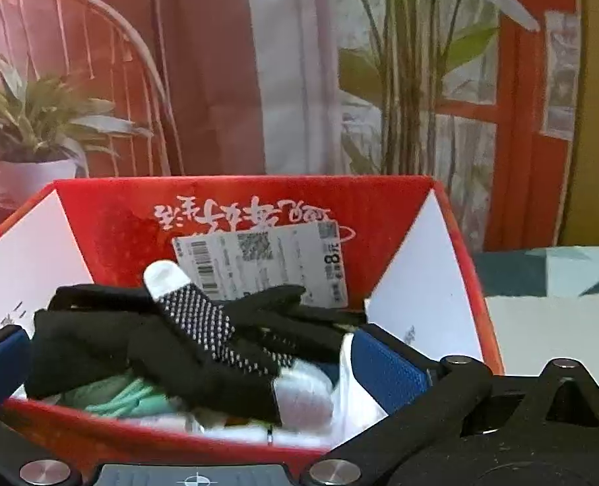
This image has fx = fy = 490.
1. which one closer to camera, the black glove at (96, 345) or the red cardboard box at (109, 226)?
The black glove is the nearer one.
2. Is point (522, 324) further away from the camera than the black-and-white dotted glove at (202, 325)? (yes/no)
Yes.
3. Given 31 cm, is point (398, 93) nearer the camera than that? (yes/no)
No.
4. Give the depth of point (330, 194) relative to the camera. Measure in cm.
The depth is 35.0 cm.
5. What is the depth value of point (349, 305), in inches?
15.4 in or so.
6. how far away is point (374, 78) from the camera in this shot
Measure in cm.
It's roughly 53.2 cm from the lens.
